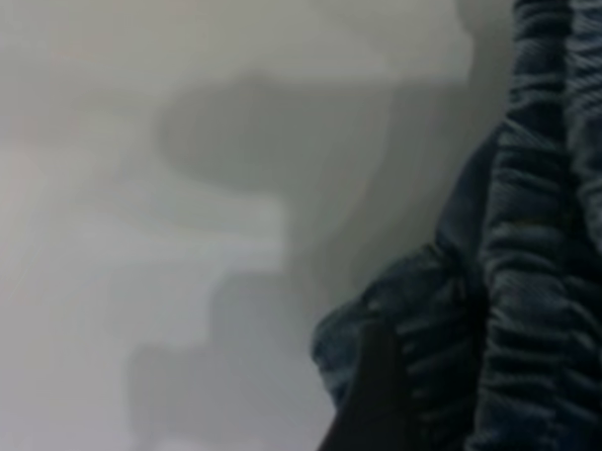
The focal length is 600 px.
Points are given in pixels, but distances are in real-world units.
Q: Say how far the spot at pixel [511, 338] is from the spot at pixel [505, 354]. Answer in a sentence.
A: Measured point to point, the spot at pixel [511, 338] and the spot at pixel [505, 354] are 0.004 meters apart.
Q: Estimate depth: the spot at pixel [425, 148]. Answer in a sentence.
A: The z-distance from the camera to the spot at pixel [425, 148] is 0.168 meters.
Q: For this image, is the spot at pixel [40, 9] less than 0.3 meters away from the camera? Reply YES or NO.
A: YES
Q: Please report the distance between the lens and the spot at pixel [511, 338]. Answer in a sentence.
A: The spot at pixel [511, 338] appears at a camera distance of 0.116 meters.
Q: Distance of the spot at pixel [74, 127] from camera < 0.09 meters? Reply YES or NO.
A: NO
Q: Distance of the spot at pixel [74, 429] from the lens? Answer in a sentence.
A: The spot at pixel [74, 429] sits 0.169 meters from the camera.
